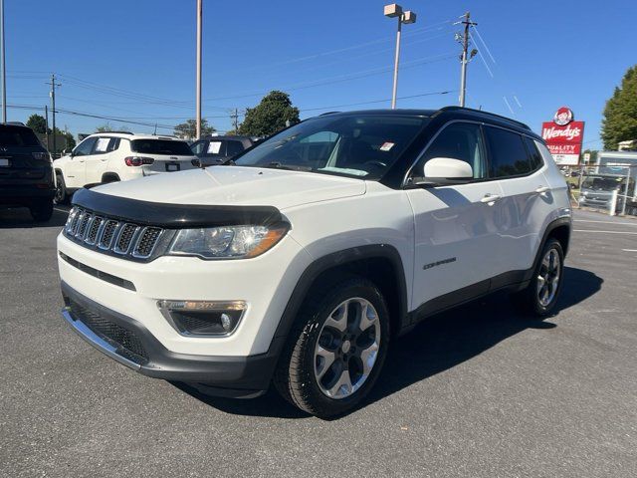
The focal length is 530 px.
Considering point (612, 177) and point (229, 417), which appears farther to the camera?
point (612, 177)

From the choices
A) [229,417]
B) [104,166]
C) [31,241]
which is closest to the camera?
[229,417]

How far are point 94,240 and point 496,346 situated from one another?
10.1 feet

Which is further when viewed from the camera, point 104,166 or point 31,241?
point 104,166

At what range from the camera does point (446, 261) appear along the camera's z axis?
3461 mm

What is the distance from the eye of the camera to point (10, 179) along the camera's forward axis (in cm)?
857

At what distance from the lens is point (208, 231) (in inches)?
95.4

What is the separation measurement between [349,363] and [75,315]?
1.62 meters

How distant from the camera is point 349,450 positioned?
263cm

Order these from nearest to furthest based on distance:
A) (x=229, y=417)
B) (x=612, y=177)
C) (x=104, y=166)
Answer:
(x=229, y=417), (x=104, y=166), (x=612, y=177)

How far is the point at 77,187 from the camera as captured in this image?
1187 centimetres

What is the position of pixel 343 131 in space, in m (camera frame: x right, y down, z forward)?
(0.19, -0.79, 3.92)

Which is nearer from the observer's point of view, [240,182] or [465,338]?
[240,182]

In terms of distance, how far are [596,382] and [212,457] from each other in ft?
8.62

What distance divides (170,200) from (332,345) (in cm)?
116

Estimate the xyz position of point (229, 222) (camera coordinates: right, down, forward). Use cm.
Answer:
(-40, -7, 241)

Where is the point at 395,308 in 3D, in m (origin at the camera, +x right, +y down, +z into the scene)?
(0.47, 0.42, 3.21)

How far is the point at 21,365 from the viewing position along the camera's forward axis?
11.3 feet

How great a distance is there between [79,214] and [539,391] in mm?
3061

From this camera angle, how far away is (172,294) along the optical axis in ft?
7.86

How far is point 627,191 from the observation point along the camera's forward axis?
18906 mm

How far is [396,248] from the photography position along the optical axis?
3027mm

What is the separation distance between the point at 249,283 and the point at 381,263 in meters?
0.94
